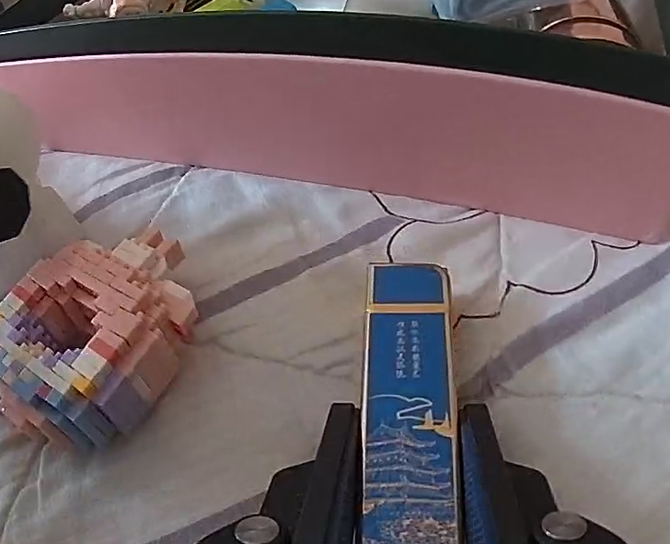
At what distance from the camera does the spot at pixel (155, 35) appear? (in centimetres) 16.3 centimetres
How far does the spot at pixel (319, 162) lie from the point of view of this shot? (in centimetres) 17.5 centimetres
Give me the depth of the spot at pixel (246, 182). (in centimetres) 18.6 centimetres
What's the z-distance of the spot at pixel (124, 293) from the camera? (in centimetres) 13.0 centimetres
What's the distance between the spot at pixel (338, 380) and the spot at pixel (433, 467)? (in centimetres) 3.9 centimetres
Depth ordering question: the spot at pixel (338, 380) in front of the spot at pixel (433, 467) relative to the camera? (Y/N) N
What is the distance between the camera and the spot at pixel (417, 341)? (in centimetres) 11.9 centimetres
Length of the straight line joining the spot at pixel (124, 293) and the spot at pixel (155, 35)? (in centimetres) 8.6 centimetres
